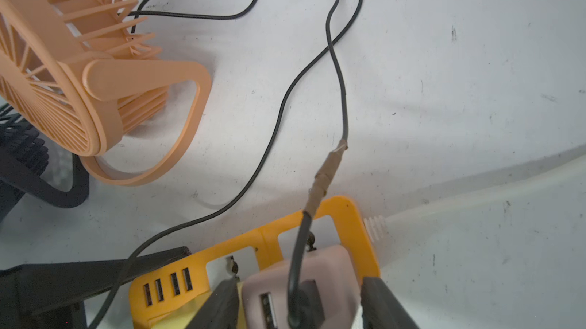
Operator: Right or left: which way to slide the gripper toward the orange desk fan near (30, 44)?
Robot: The orange desk fan near (30, 44)? left.
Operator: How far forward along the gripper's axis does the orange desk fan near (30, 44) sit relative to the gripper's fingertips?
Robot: Estimated 6.0 cm.
